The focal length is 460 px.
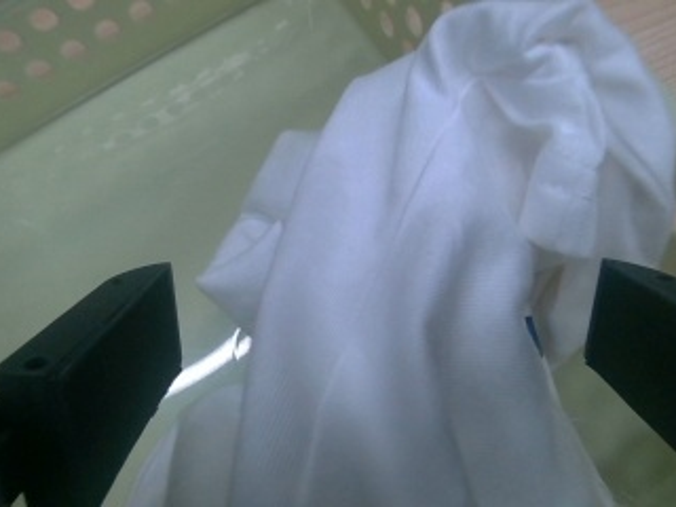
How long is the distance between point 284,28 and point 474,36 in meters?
0.13

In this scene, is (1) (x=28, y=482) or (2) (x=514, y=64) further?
(2) (x=514, y=64)

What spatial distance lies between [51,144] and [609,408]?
23.4cm

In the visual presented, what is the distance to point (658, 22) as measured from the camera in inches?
7.16

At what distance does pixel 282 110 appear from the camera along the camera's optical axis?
186 millimetres

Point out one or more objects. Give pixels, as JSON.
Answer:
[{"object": "white cloth", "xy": [436, 263]}]

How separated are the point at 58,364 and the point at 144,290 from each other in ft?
0.07

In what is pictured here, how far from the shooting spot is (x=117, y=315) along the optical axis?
71mm

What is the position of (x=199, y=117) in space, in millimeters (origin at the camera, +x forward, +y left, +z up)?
(188, 57, 56)

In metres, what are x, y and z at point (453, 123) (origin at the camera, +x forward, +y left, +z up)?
(0.097, -0.024, 0.027)

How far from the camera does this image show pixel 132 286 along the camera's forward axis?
0.08 meters

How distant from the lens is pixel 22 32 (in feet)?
0.52

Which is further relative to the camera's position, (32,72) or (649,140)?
(32,72)

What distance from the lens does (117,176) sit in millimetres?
185

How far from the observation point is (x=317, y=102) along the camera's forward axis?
0.610ft

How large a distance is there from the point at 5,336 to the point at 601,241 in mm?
199

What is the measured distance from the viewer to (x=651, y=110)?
8.3 centimetres
